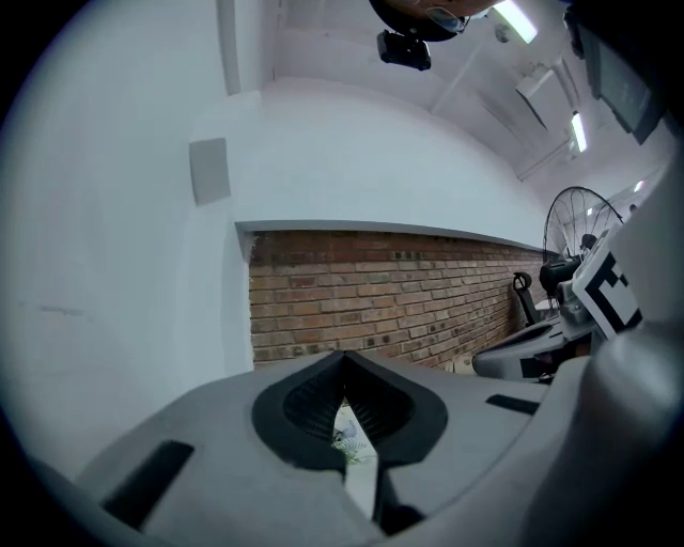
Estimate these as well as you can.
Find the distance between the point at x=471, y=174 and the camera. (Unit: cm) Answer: About 106.3 cm from the camera.
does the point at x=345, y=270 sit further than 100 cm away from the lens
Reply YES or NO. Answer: NO
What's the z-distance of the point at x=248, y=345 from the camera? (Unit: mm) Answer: 561 mm from the camera.
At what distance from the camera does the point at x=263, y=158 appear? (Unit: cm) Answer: About 61.3 cm.
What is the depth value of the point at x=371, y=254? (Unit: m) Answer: 0.799 m.
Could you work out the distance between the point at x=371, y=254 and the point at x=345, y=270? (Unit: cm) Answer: Roughly 16.2 cm in a straight line.
